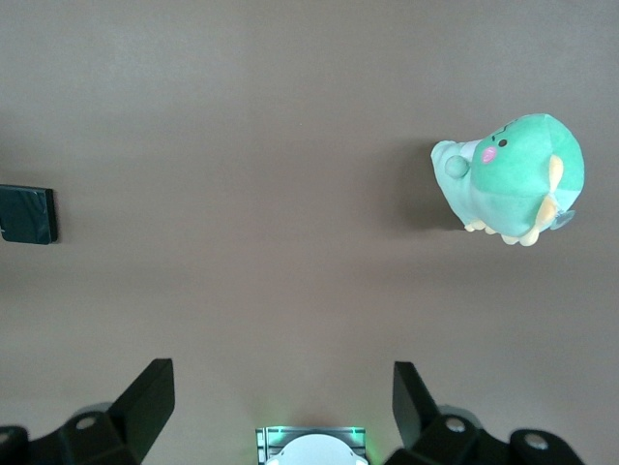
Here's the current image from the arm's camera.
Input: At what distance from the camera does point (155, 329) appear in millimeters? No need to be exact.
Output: 615 mm
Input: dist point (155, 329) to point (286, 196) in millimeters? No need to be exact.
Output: 315 mm
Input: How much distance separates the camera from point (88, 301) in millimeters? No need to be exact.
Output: 600 mm
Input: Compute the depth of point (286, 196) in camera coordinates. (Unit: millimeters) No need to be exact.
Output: 545 mm
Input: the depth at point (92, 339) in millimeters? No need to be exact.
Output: 621 mm
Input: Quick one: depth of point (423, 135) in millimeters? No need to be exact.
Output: 517 mm
